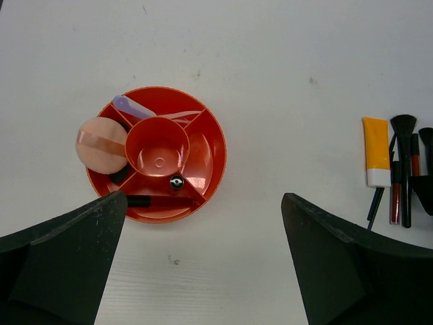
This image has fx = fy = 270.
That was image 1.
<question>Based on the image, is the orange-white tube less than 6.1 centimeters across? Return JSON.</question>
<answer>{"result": true}</answer>
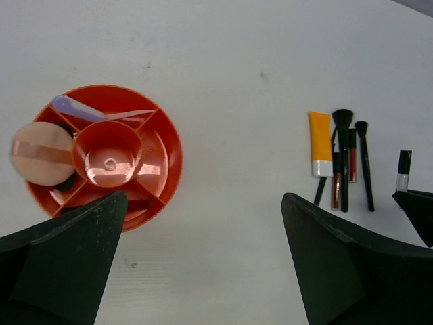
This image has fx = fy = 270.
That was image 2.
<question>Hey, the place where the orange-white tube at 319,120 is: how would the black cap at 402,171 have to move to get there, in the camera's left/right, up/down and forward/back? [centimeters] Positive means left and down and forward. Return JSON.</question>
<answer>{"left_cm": 8.0, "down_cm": -8.8, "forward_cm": 9.6}</answer>
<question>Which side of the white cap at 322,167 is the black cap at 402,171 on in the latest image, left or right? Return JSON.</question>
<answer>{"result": "right"}</answer>
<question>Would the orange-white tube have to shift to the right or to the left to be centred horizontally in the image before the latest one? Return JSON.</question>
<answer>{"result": "left"}</answer>
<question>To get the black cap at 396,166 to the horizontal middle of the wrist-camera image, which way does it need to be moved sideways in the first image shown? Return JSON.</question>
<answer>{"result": "left"}</answer>
